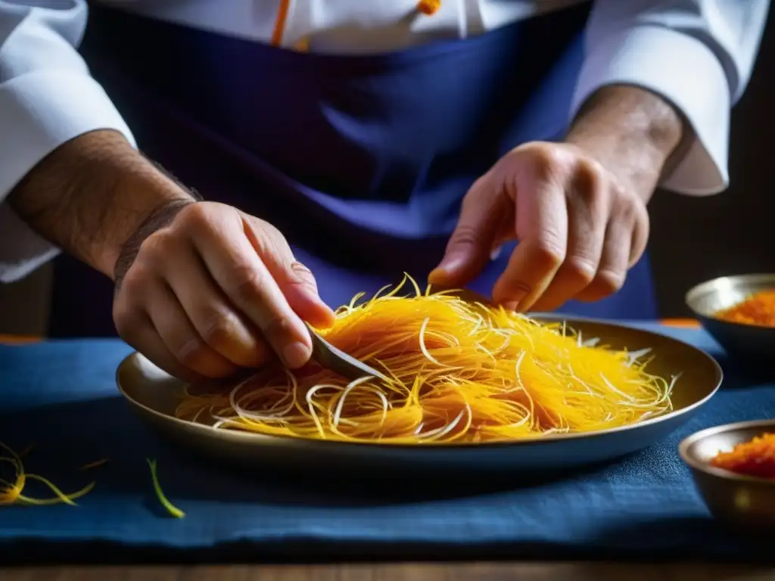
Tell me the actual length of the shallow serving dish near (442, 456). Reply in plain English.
At full length, the shallow serving dish near (442, 456) measures close to 11 in.
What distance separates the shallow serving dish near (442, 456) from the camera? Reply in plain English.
The depth of the shallow serving dish near (442, 456) is 25 in.
